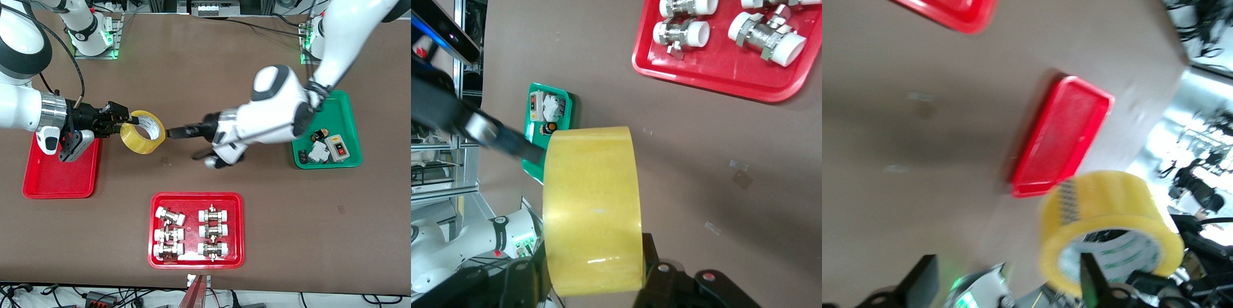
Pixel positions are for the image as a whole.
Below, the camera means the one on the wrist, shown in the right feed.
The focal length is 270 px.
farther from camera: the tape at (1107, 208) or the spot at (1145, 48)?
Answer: Farther: the spot at (1145, 48)
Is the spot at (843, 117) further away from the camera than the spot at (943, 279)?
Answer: No.
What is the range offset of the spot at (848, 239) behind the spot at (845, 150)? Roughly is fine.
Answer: 3 inches farther.
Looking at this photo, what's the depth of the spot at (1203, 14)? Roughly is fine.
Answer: That's 34 inches.
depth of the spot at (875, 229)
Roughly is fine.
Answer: Approximately 19 inches.
